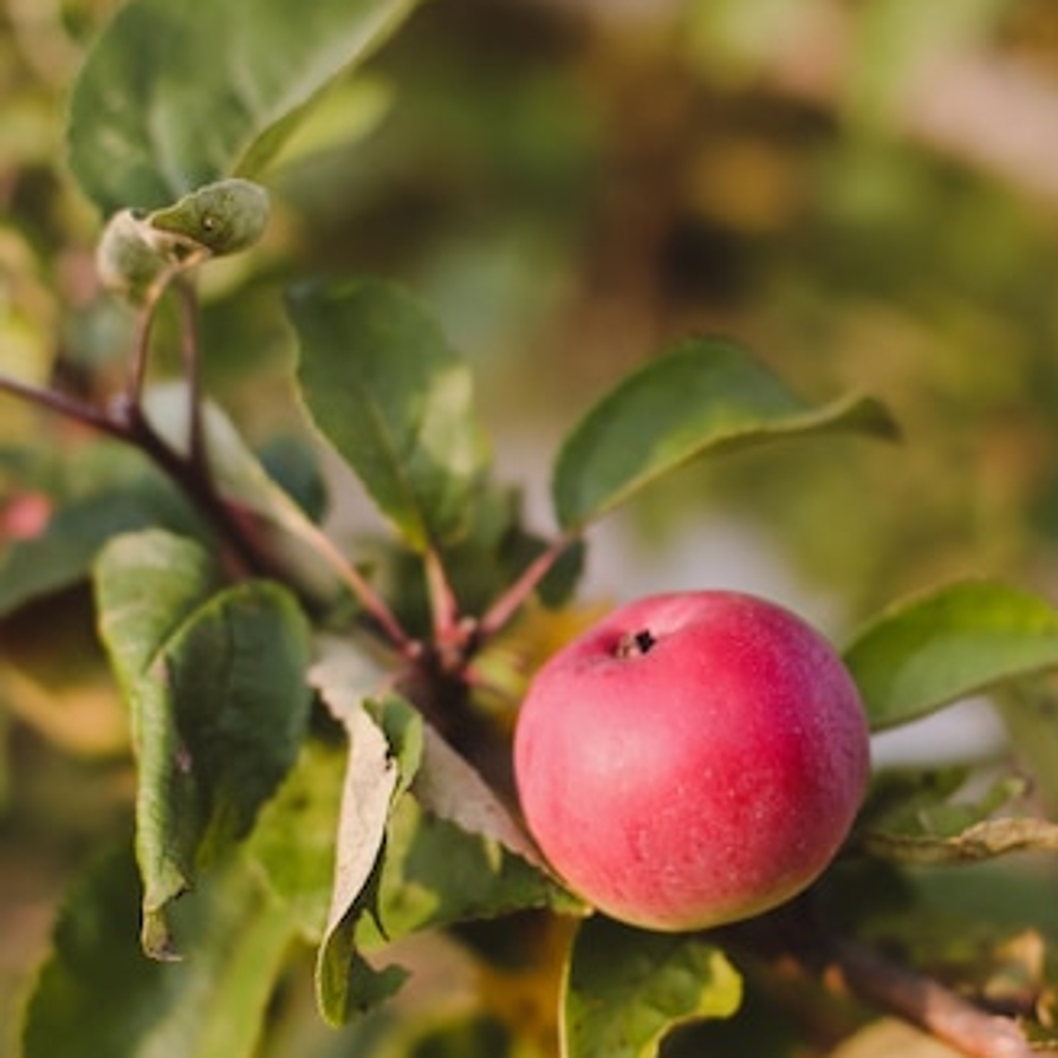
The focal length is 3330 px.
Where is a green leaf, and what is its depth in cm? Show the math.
Position in the image: (199, 705)
Edges: (170, 949), (193, 543)
Apparent size = √((193 - 170)² + (949 - 543)²) = 407 px
True size ≈ 7.2 cm
Depth = focal length · true size / apparent size = 3330 · 7.2 / 407 = 58.9 cm
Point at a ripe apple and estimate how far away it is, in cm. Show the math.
Position in the image: (692, 757)
Edges: (530, 829), (855, 689)
Apparent size = √((855 - 530)² + (829 - 689)²) = 354 px
True size ≈ 6.0 cm
Depth = focal length · true size / apparent size = 3330 · 6.0 / 354 = 56.4 cm
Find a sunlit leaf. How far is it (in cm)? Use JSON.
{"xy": [147, 1036], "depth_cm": 63.5}
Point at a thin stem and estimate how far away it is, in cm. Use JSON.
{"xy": [988, 1040], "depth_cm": 57.5}
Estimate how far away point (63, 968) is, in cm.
63.0
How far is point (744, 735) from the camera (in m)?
0.557
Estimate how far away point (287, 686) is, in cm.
59.7
